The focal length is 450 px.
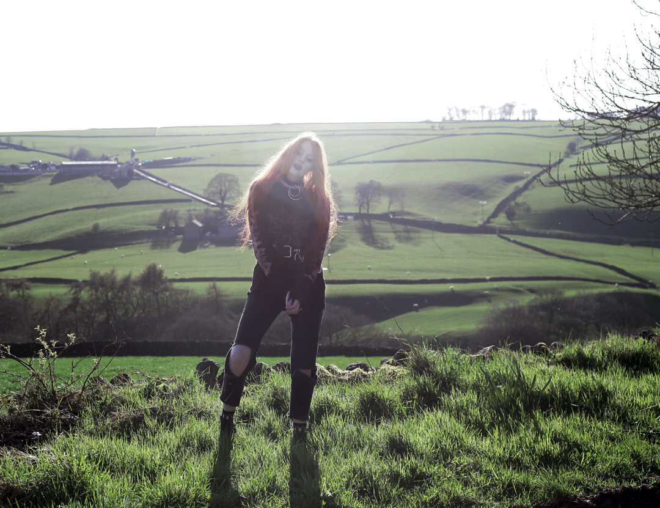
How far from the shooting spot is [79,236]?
71688mm

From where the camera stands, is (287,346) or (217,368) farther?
(287,346)

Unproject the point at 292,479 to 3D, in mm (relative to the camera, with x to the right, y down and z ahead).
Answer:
(-235, 1413, 2828)

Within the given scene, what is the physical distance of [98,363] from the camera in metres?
3.96

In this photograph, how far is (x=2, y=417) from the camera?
3.62m

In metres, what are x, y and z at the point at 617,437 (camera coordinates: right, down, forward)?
(2.02, 1.29, 3.17)

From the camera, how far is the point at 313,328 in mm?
3691

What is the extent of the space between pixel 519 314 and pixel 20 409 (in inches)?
1636

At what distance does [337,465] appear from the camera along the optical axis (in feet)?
9.70

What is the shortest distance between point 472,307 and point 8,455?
1914 inches

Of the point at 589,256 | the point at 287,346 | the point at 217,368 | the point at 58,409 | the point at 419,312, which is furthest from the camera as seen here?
the point at 589,256

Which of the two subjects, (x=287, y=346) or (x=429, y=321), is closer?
(x=287, y=346)

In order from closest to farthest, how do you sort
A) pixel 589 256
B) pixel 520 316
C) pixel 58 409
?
pixel 58 409, pixel 520 316, pixel 589 256

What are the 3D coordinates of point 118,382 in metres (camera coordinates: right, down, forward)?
(-2.24, 1.37, 4.79)

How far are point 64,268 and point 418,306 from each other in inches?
1798

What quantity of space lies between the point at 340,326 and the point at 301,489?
33.8m

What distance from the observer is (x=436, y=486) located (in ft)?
9.02

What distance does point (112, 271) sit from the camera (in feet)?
146

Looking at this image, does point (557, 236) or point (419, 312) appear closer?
point (419, 312)

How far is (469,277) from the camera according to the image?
5484cm

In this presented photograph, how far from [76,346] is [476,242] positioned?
2391 inches

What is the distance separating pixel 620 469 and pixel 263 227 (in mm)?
3026

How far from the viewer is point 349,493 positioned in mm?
2656
